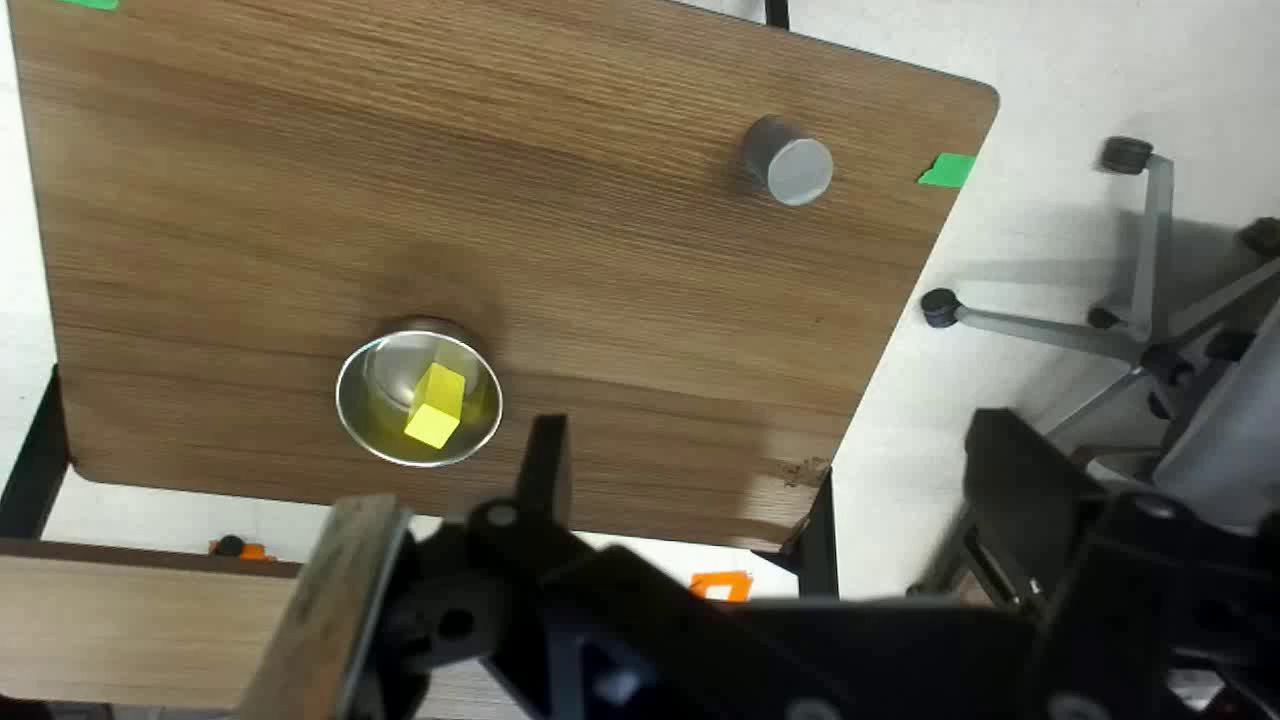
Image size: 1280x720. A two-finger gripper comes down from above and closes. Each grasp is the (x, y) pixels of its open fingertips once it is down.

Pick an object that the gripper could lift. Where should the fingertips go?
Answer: [[750, 195], [820, 120]]

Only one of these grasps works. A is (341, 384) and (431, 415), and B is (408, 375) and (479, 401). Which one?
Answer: B

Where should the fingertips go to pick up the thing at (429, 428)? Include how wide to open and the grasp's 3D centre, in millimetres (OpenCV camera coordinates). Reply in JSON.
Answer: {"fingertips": [[406, 386], [468, 414]], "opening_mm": 51, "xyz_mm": [-158, 29, 562]}

